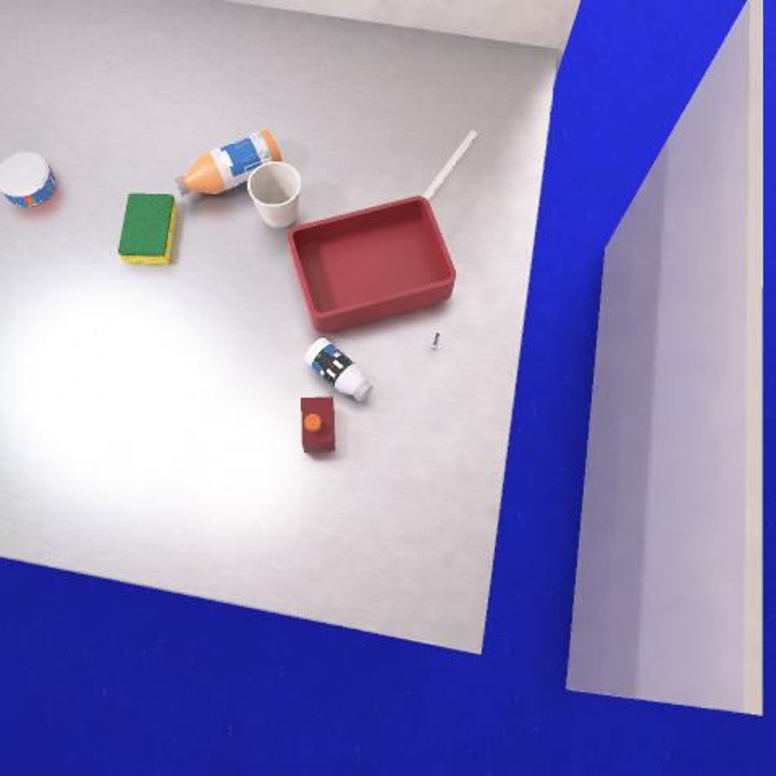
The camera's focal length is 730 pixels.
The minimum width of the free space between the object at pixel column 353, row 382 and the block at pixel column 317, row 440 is 1.9 cm.
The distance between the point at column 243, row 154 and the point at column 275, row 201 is 8.7 cm.
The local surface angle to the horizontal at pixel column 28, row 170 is 0°.
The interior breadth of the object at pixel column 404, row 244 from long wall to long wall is 14.5 cm.
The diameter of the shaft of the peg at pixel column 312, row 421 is 2.2 cm.
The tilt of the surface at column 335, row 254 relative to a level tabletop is 0°.
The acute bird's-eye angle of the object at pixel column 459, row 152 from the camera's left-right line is 57°.
